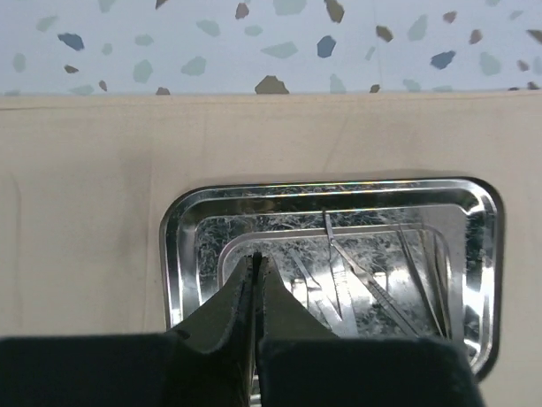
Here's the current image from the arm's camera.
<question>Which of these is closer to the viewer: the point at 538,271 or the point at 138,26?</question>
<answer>the point at 138,26</answer>
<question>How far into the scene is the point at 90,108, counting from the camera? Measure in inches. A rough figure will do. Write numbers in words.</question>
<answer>nine inches</answer>
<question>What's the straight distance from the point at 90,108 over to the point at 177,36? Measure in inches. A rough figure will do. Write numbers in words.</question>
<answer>three inches</answer>
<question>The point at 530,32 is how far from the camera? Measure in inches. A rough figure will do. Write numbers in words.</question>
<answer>ten inches</answer>
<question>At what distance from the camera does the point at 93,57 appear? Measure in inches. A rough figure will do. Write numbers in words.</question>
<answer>nine inches</answer>
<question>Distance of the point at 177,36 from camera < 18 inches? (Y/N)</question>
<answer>Y</answer>
